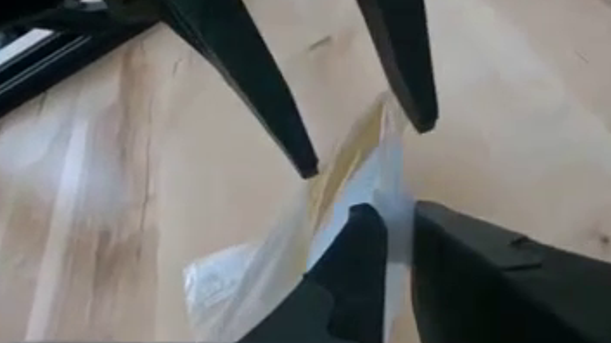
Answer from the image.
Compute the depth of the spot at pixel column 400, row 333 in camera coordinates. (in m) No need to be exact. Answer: Depth: 0.09 m.
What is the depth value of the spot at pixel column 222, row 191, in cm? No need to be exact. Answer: It's about 32 cm away.
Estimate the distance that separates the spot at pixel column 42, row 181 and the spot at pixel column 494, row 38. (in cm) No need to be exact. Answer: Looks like 34 cm.
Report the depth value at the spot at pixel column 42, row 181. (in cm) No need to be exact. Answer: Roughly 43 cm.
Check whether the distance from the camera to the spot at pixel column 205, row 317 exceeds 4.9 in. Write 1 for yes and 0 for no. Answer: 1
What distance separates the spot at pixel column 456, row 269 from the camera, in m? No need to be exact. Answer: 0.08 m, roughly.
